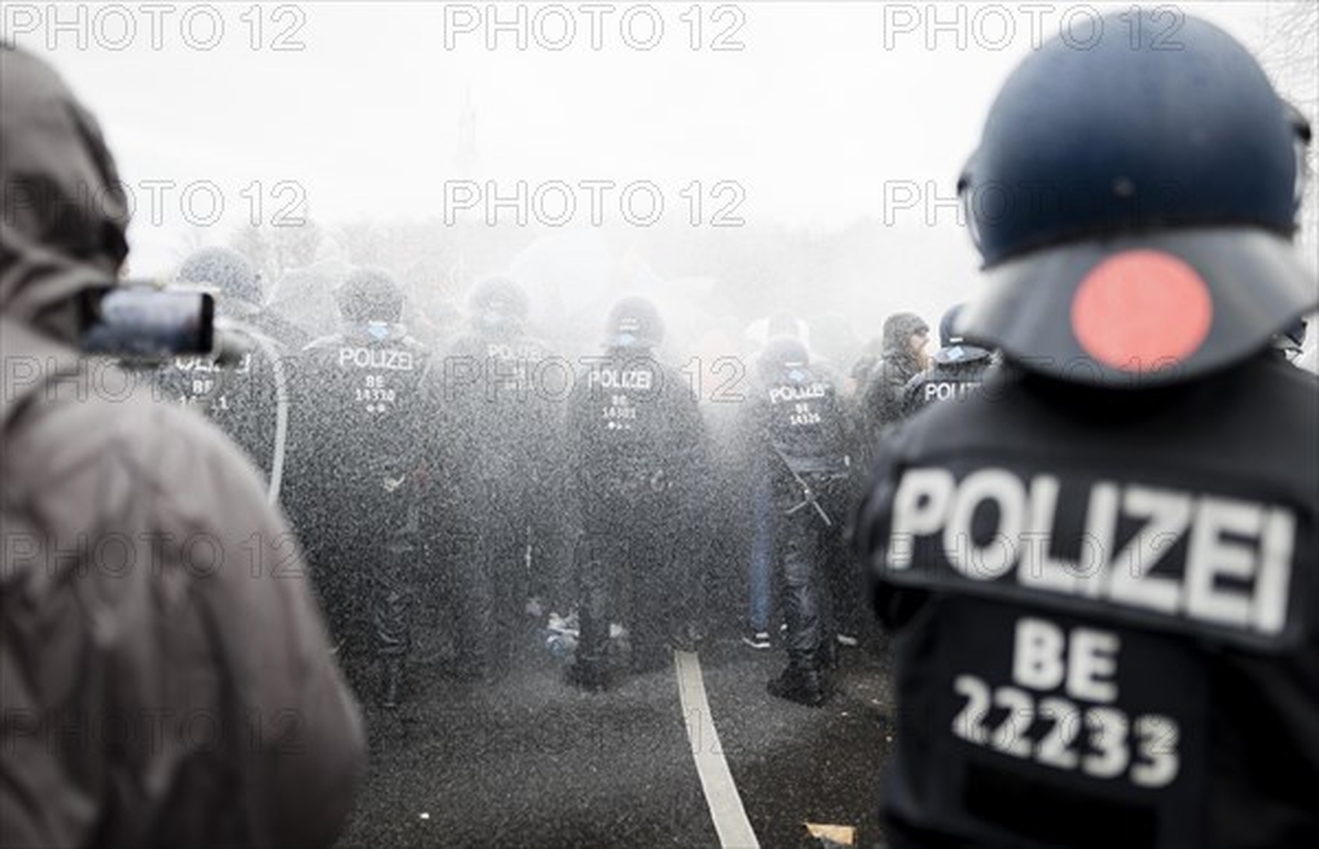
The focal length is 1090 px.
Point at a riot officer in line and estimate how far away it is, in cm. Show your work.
Pixel: (363, 467)
Opposite edges: (359, 269), (385, 704)
Apparent size = √((385 - 359)² + (704 - 269)²) = 436 px
Actual size ≈ 162.0 cm
Distance from the camera = focal length × actual size / apparent size = 1090 × 162.0 / 436 = 405.0 cm
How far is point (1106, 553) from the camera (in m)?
1.574
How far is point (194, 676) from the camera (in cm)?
152.1
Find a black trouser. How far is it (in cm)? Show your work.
Pixel: (491, 572)
Opposite edges: (484, 674), (497, 476)
Apparent size = √((497 - 484)² + (674 - 476)²) = 198 px
Actual size ≈ 80.5 cm
Distance from the camera = focal length × actual size / apparent size = 1090 × 80.5 / 198 = 443.2 cm
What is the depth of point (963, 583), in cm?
163.7
